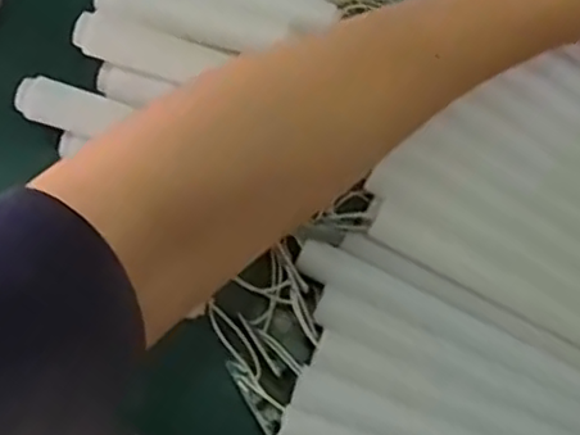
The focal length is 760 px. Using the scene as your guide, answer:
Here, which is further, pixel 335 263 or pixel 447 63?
pixel 335 263

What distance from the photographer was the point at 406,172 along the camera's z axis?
38.0 centimetres

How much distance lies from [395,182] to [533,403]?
116mm

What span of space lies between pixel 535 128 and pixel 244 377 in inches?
7.11

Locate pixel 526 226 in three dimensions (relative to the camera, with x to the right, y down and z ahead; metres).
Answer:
(0.113, 0.004, 0.368)

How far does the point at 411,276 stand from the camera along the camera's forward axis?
0.345m

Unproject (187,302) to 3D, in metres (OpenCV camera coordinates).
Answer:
(-0.031, 0.025, 0.239)

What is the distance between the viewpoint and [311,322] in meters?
0.332

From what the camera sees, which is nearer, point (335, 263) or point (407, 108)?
point (407, 108)

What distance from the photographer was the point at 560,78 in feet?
1.195

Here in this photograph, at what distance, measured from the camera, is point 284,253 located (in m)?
0.336

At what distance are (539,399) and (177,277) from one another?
17.8 cm

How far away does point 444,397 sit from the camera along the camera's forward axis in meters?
0.327

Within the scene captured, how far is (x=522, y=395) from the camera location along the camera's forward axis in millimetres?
329

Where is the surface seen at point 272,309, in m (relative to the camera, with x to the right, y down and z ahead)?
(-0.008, 0.039, 0.339)

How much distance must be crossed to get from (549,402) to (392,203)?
0.112m

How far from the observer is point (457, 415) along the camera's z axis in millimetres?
326

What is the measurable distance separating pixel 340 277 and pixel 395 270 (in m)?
0.027

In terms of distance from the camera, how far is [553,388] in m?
0.333
